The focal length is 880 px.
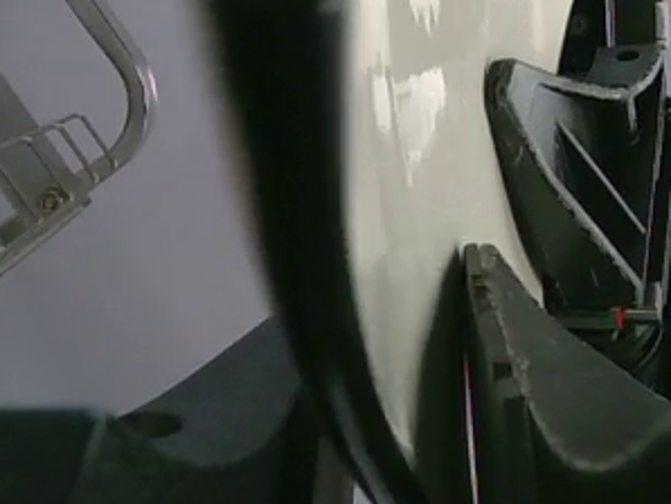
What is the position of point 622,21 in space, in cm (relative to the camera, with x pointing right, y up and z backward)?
(10.8, 8.7, -31.5)

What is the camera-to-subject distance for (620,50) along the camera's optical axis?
287 millimetres

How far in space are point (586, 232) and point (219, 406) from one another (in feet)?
0.485

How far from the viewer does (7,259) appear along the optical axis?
1.006 feet

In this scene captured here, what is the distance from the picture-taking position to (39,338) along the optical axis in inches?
31.86

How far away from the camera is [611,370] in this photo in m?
0.092

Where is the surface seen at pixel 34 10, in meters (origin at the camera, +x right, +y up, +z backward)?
(-0.266, 0.216, -0.791)

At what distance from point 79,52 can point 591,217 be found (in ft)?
2.148

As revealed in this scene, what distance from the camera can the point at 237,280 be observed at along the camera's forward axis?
2.551 feet

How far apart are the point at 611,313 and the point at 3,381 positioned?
2.275 ft

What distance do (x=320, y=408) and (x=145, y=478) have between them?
0.042 m

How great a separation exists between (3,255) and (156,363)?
50.1 cm

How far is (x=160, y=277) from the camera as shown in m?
0.788

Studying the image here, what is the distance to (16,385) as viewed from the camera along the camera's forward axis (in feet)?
2.673

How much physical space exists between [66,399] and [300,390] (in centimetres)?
76.5

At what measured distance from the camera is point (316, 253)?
7.5 cm

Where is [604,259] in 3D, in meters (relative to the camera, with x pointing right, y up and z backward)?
(0.069, -0.002, -0.219)

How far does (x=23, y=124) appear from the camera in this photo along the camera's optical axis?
0.369 metres
